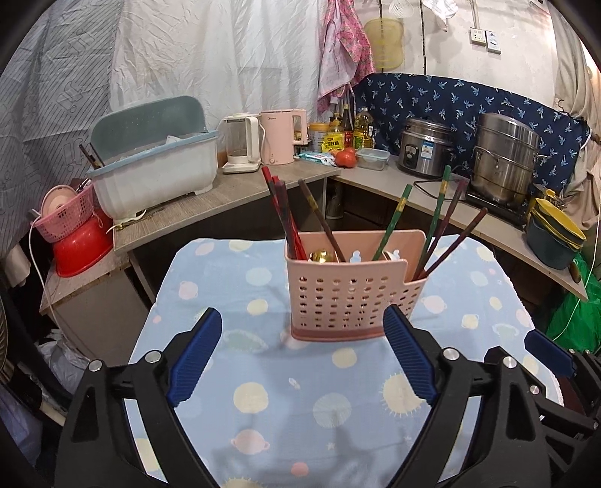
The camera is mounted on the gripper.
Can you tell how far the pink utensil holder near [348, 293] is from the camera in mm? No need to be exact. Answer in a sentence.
The distance from the camera to the pink utensil holder near [348, 293] comes out to 265 mm.
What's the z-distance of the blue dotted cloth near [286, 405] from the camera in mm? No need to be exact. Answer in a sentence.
In this image, the depth of the blue dotted cloth near [286, 405] is roughly 236 mm.
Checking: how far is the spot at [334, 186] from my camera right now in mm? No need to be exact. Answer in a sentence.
The distance from the camera to the spot at [334, 186] comes out to 1008 mm.
